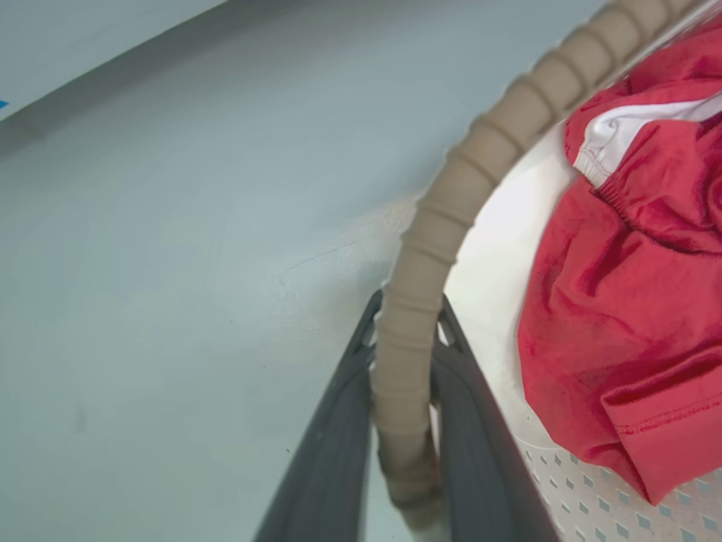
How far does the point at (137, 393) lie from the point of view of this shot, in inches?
9.2 inches
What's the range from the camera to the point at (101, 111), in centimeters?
22.3 centimeters
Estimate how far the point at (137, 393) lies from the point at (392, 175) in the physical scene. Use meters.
0.204 meters
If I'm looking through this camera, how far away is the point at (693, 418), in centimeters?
14.4 centimeters
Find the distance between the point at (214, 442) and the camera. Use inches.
9.2 inches
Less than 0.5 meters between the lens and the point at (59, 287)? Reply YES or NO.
YES
